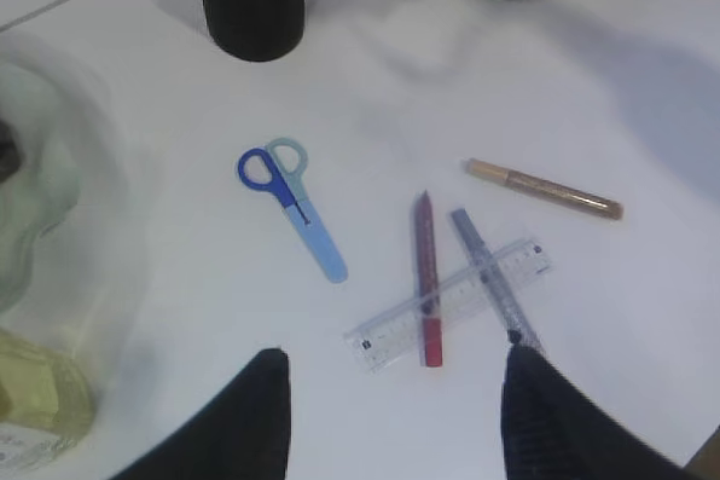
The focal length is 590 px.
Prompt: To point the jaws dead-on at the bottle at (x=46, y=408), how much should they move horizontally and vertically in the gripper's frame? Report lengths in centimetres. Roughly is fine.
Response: 18 centimetres left, then 12 centimetres down

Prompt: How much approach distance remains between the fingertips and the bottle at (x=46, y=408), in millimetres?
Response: About 154 millimetres

